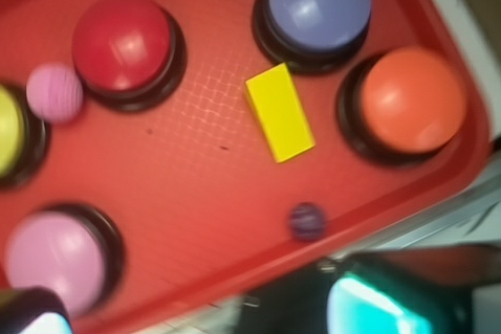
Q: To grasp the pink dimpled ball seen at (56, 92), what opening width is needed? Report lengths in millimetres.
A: ~40 millimetres.
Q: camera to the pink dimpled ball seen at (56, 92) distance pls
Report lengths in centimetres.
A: ~24.3 centimetres.
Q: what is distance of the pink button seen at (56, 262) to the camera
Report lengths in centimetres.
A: ~23.4 centimetres.
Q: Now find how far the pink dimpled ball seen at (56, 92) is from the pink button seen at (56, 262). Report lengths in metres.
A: ~0.119 metres.
